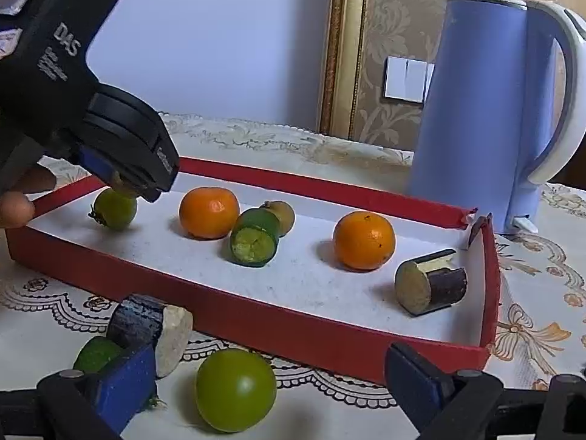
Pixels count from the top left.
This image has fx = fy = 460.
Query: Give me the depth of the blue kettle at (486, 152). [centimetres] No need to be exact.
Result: 39 cm
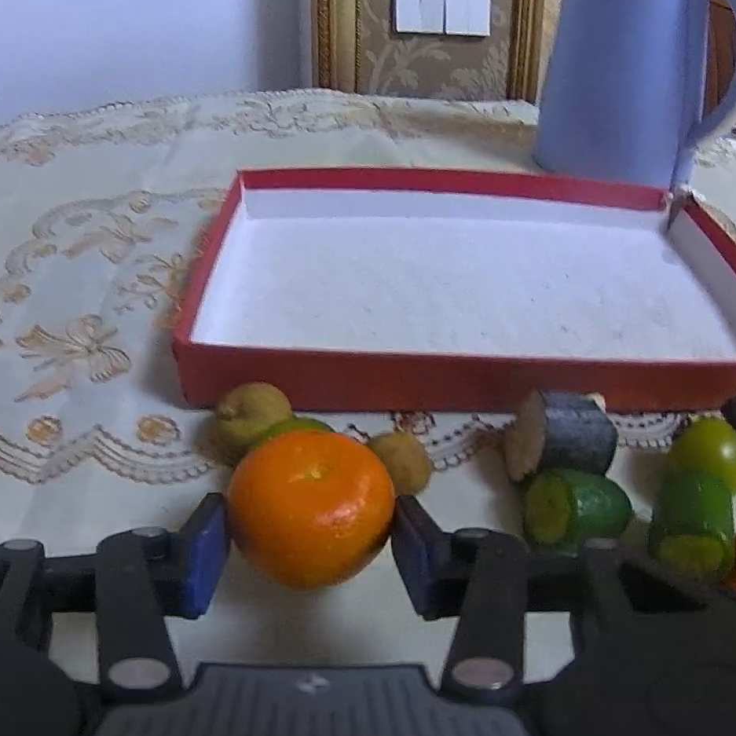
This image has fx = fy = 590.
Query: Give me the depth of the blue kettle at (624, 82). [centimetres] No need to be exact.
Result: 38 cm
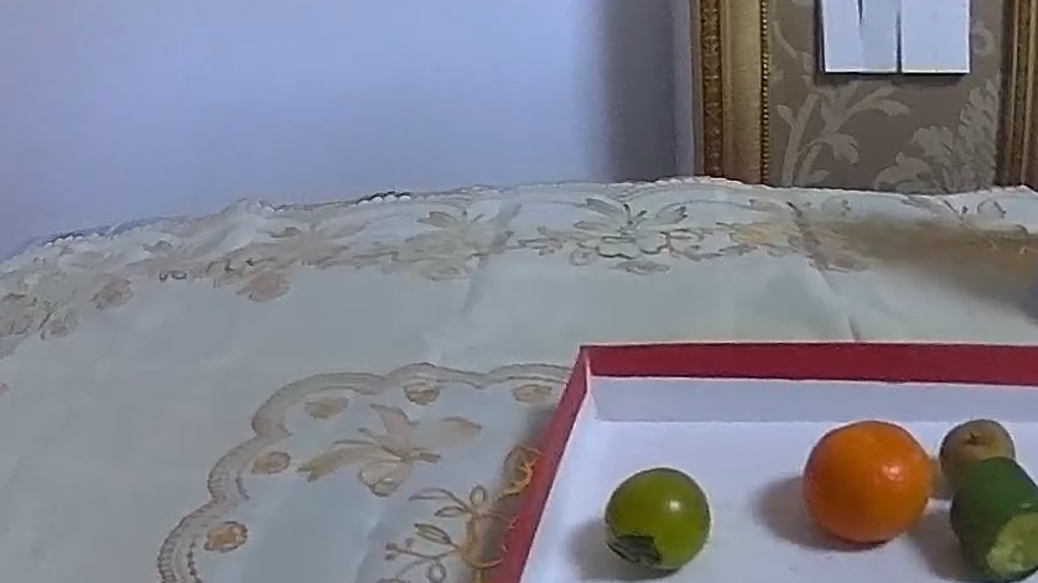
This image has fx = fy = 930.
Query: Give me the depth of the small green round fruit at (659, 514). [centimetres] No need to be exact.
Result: 30 cm
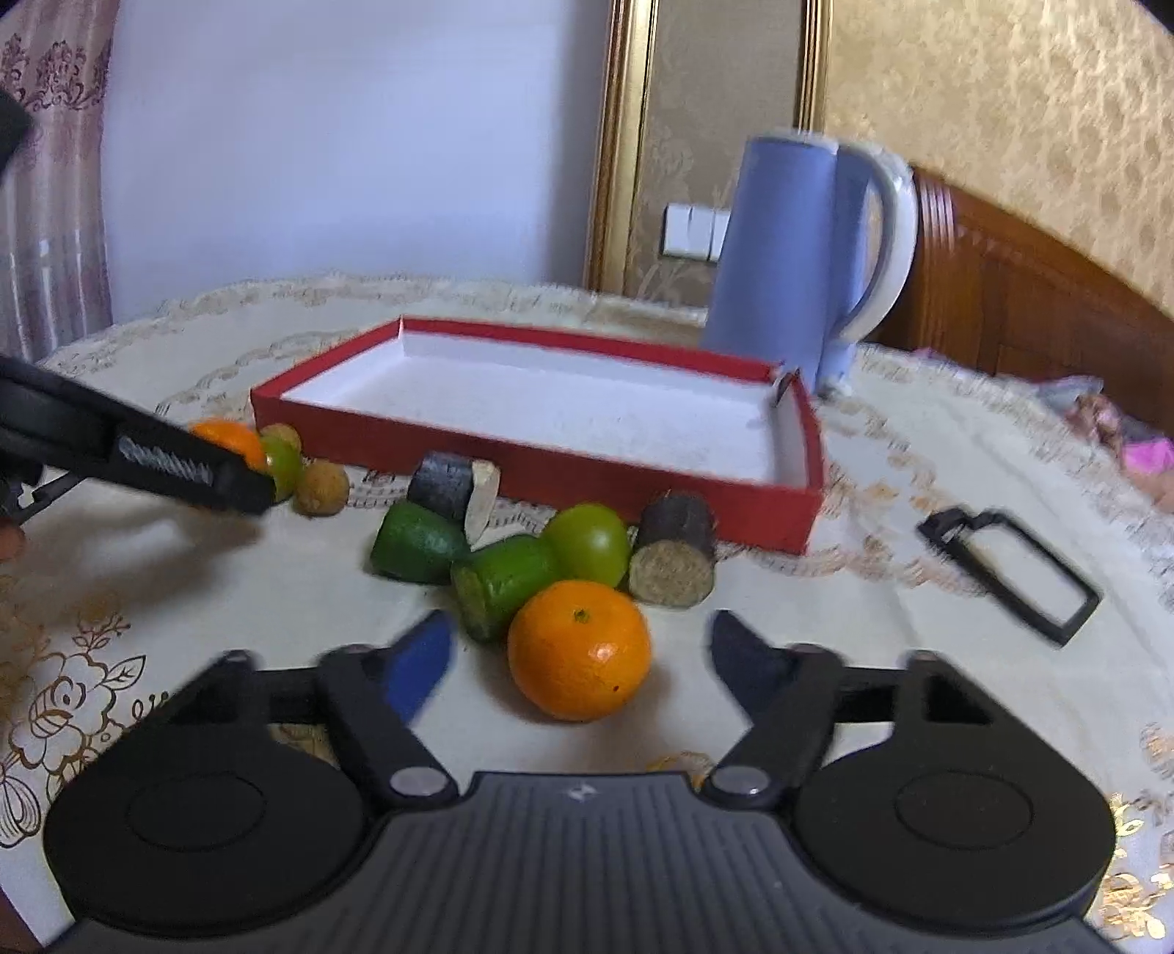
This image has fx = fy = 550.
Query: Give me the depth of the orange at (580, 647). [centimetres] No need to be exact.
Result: 15 cm
